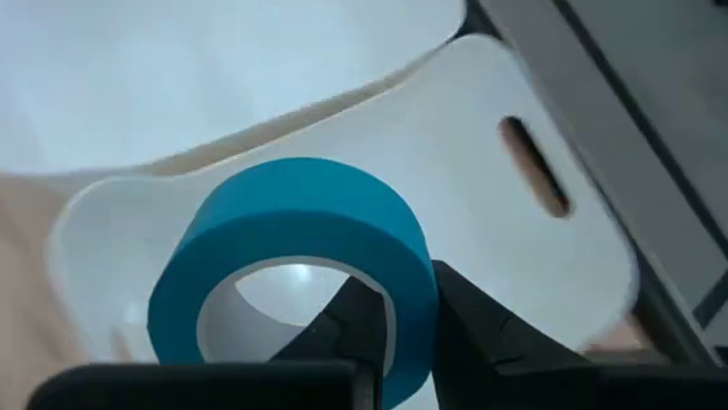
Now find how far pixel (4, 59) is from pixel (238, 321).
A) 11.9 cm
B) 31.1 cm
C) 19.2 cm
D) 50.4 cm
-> C
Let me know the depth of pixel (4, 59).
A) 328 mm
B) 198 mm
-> B
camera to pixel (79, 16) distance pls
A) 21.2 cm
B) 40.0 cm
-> A
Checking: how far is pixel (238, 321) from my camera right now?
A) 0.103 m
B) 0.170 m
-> A
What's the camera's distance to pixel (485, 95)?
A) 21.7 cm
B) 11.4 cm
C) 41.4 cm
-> A
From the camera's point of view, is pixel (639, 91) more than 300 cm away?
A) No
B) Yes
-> A
